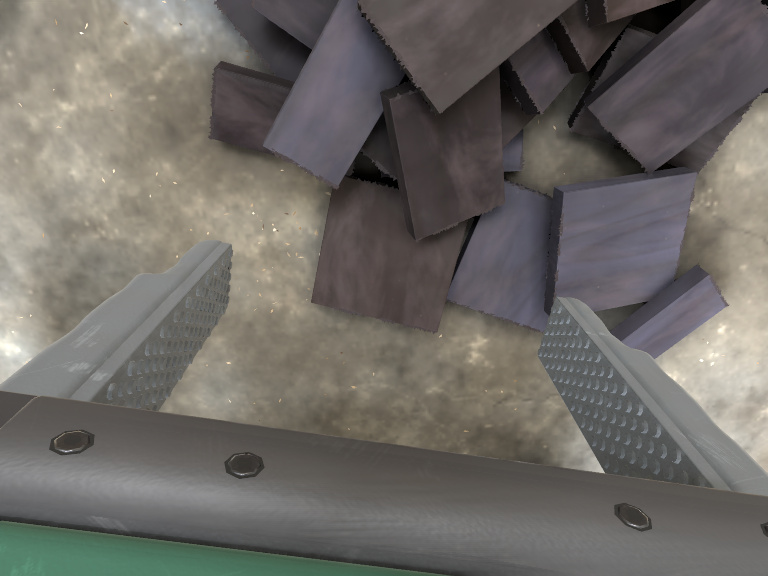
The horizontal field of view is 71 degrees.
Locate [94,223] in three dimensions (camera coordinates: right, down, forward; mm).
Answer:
(-220, -49, 407)

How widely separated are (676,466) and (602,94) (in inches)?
11.49

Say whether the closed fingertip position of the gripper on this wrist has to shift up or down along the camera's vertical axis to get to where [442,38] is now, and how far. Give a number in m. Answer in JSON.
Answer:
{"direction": "up", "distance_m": 0.134}

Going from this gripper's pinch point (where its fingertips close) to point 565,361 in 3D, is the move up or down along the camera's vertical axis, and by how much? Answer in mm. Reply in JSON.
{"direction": "down", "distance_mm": 18}

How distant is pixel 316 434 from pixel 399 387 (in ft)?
1.286

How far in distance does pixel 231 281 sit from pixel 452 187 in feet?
0.632

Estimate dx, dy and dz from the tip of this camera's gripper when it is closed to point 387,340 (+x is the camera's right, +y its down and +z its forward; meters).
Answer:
(0.000, 0.039, 0.258)

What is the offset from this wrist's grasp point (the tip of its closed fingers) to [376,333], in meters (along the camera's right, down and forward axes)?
(-0.009, 0.033, 0.256)

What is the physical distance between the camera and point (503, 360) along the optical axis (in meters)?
0.451

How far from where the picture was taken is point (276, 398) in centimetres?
46.4

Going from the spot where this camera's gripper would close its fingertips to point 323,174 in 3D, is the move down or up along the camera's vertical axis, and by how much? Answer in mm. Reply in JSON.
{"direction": "up", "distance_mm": 73}

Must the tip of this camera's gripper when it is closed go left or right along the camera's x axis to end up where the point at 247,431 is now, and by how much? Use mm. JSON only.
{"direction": "left", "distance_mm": 21}

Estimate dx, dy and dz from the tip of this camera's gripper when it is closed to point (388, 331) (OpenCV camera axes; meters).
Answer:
(0.001, 0.031, 0.255)

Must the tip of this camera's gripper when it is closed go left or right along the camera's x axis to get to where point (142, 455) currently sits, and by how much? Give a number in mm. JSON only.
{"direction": "left", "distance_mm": 32}

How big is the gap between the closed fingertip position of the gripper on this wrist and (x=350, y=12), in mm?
183

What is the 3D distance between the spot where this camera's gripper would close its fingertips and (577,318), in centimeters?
6.1

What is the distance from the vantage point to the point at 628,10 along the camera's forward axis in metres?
0.299

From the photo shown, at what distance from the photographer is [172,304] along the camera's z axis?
0.128 m

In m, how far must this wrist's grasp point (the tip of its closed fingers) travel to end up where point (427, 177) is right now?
0.167

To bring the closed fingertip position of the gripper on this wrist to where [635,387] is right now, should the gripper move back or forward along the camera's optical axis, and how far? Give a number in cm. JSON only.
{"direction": "back", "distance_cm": 5.6}
